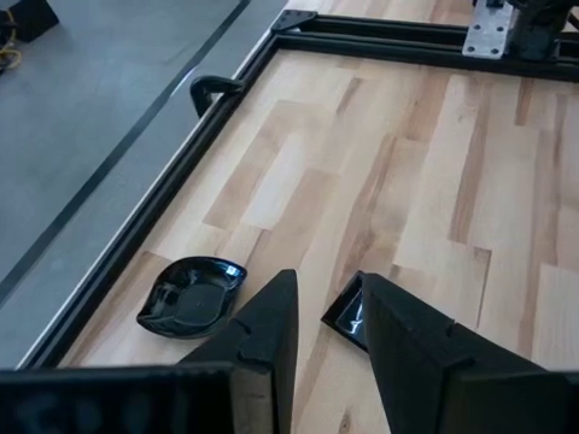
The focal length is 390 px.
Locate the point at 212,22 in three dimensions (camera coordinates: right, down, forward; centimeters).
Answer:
(-47.5, -121.1, 243.6)

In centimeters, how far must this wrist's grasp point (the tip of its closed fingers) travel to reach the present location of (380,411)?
25.6

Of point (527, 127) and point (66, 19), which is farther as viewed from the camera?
point (66, 19)

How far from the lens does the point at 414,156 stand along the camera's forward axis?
46.2 centimetres

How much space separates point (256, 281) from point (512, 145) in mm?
333

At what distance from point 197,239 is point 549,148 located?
414 mm

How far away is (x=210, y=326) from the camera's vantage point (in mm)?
364

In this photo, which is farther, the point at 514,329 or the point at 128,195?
the point at 128,195

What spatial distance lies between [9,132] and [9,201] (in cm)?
54.2

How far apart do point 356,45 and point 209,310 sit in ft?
1.449

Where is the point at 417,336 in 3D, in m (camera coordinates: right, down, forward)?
(0.023, 0.022, 0.069)

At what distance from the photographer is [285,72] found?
1.951 feet

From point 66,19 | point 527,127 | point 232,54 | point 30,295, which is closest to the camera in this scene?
point 527,127

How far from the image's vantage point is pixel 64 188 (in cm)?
178.1

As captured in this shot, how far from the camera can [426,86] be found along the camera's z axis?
0.529 meters

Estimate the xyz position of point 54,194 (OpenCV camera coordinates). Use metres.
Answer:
(-1.056, -0.100, 1.770)

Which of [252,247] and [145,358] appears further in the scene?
[252,247]

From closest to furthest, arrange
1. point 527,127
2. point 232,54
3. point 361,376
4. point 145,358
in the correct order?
point 361,376 → point 145,358 → point 527,127 → point 232,54

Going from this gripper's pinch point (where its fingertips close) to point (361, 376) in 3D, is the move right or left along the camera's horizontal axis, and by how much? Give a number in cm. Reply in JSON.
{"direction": "right", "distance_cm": 4.9}

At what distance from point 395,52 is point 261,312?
572mm

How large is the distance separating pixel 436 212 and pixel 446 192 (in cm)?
3.1

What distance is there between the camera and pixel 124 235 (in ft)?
1.471

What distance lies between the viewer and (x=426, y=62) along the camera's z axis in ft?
1.808

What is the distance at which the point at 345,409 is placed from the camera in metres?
0.320

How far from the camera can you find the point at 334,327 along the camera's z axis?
0.348 m

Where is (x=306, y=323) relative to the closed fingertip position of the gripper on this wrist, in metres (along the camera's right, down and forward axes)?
(0.004, 0.081, 0.258)

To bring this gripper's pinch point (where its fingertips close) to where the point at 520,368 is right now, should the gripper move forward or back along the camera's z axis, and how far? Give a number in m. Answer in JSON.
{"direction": "back", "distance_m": 0.051}
